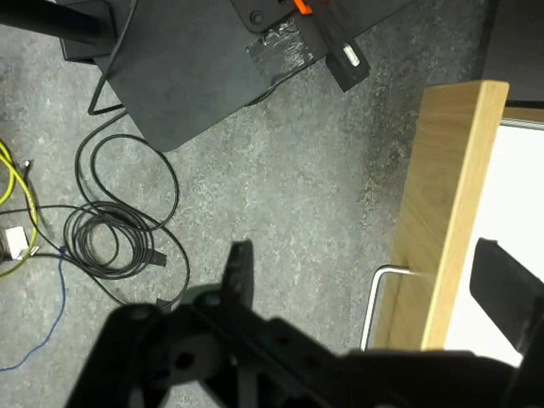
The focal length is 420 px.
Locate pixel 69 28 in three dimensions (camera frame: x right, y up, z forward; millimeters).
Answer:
(-164, 143, 342)

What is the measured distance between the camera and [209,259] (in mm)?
1244

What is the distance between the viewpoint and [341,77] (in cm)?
37.2

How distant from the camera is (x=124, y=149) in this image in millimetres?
1193

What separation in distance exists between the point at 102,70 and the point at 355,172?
834mm

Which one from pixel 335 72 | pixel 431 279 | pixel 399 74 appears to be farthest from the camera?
pixel 399 74

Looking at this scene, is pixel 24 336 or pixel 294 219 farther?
pixel 24 336

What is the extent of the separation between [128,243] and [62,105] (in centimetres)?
43.4

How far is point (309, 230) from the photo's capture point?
1186 millimetres

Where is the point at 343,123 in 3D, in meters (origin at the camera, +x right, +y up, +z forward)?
(0.192, 0.214, 1.106)

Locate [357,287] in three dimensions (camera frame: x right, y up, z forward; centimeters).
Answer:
(25.0, -24.3, 121.1)

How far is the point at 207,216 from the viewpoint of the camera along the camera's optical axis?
121.2cm

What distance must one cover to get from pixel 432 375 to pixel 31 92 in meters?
1.348

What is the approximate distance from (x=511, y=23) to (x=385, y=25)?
28.3cm

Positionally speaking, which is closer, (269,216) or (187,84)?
(187,84)

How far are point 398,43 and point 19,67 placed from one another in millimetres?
1026

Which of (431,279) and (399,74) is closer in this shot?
(431,279)

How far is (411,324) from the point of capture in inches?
14.55

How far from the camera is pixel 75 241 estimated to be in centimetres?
127.9

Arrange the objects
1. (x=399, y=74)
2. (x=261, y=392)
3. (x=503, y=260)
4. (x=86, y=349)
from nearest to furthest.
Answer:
(x=261, y=392), (x=503, y=260), (x=399, y=74), (x=86, y=349)

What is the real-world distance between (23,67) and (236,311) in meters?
1.319

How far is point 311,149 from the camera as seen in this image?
113.1 centimetres

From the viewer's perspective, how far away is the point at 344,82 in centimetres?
37.2
